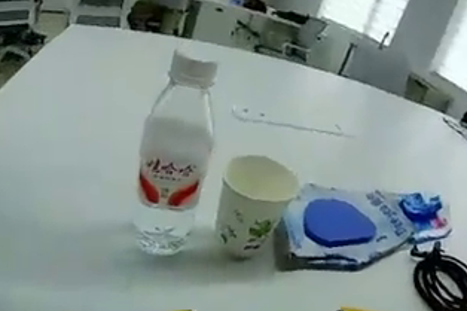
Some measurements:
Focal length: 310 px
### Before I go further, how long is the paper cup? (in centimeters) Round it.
9 cm

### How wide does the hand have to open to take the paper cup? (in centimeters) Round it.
6 cm

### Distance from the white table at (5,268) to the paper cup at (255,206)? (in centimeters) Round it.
23 cm

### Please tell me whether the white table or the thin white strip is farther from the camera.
the thin white strip

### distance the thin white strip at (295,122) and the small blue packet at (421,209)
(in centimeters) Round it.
31 cm

